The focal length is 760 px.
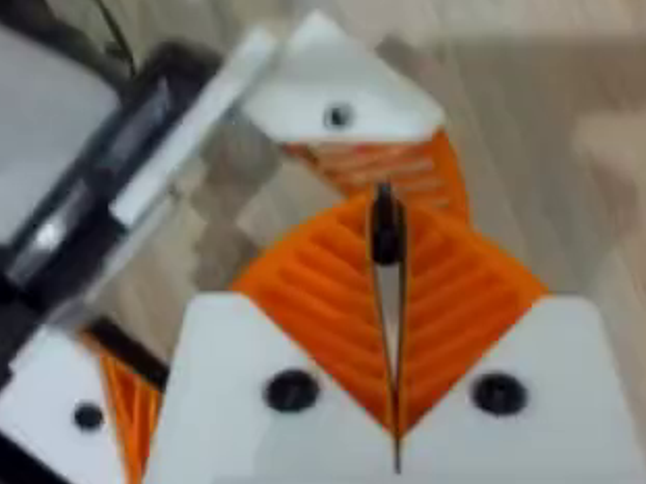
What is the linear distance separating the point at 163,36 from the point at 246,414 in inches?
12.49

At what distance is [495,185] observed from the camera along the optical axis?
1.300 feet

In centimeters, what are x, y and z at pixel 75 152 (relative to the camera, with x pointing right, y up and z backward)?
(-7.0, 2.6, -21.9)

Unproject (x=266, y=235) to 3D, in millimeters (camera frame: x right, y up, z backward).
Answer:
(-31, 4, -427)

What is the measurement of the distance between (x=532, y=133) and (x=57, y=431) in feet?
0.858

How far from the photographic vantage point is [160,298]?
1.469 ft

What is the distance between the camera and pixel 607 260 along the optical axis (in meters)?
0.394

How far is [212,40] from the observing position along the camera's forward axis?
1.335 feet

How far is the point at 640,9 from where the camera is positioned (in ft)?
1.190

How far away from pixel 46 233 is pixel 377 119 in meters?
0.102

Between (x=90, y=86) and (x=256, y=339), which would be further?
(x=90, y=86)

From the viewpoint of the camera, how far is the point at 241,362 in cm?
14.8

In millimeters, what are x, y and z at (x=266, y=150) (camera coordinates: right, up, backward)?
(-30, 50, -416)

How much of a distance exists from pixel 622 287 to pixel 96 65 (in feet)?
0.952

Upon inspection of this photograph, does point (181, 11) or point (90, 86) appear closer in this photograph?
point (90, 86)

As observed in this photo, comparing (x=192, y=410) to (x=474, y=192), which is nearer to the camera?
(x=192, y=410)

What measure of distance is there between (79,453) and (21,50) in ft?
0.441

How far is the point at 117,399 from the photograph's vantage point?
255 mm

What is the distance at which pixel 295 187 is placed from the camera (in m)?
0.417

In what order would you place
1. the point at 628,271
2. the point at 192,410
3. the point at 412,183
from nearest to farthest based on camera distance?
1. the point at 192,410
2. the point at 412,183
3. the point at 628,271

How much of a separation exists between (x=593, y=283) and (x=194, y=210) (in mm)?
222

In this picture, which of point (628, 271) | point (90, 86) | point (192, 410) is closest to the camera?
point (192, 410)

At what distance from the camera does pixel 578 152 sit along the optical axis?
38.4cm
